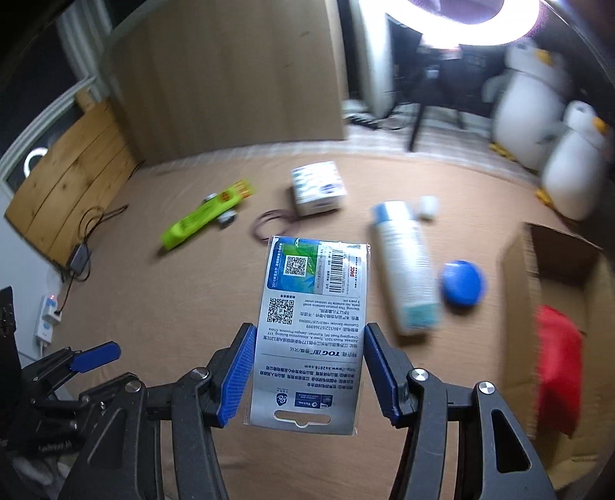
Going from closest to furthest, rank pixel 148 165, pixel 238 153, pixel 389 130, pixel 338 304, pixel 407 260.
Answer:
pixel 338 304
pixel 407 260
pixel 389 130
pixel 238 153
pixel 148 165

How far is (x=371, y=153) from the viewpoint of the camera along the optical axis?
1.148ft

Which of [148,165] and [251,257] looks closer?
[251,257]

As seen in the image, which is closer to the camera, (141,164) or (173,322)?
(173,322)

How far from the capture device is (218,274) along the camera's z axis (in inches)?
10.92

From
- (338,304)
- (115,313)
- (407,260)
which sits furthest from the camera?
(115,313)

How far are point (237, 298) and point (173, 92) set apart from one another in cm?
48.1

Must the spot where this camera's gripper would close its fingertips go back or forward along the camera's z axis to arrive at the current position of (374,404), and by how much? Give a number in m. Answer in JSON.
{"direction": "forward", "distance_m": 0.046}

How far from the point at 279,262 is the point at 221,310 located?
162 millimetres

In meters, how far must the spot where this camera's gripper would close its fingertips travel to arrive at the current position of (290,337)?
0.023

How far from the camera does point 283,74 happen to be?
305 millimetres

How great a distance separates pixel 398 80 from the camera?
12.44 inches

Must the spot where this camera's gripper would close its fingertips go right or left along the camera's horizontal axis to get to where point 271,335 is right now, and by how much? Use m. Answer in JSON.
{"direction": "left", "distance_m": 0.019}

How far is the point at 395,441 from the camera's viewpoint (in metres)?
0.153

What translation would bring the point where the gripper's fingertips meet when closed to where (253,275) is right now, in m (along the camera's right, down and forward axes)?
(-0.064, -0.027, 0.138)

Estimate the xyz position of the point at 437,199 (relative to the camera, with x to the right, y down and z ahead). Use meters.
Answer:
(0.172, -0.090, 0.275)

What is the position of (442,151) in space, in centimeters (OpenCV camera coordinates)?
(23.5, -20.2, 33.1)

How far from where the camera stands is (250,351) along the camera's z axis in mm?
102

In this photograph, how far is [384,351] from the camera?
0.090 metres

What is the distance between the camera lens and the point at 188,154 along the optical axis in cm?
47.9

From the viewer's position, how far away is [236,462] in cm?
16.2

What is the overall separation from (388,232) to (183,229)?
274 mm

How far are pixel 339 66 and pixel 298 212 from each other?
0.851 ft

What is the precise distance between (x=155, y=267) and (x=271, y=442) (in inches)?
11.43

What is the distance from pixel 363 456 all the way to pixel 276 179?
0.373 metres

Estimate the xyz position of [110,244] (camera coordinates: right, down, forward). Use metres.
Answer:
(-0.431, -0.048, 0.379)

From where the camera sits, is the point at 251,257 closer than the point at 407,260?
No
